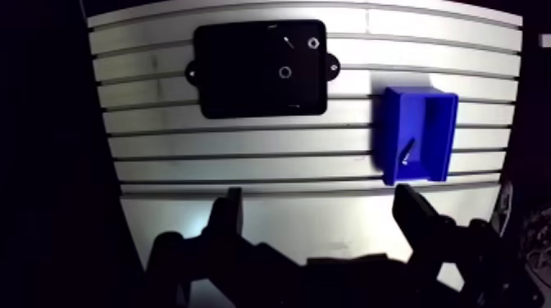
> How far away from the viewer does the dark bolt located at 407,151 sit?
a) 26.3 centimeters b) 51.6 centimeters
b
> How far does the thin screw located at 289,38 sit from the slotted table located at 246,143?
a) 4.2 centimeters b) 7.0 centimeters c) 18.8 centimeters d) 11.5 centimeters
c
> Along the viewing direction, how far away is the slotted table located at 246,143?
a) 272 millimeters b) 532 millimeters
b
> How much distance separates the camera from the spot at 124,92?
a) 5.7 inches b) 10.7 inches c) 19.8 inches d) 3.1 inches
c
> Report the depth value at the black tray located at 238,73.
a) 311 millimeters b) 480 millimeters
b
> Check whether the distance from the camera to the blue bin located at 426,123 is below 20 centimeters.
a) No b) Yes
a
